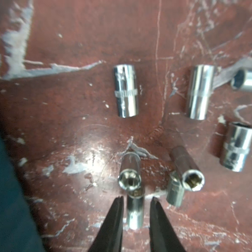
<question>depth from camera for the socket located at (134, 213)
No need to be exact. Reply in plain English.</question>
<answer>Somewhere near 10 cm.</answer>
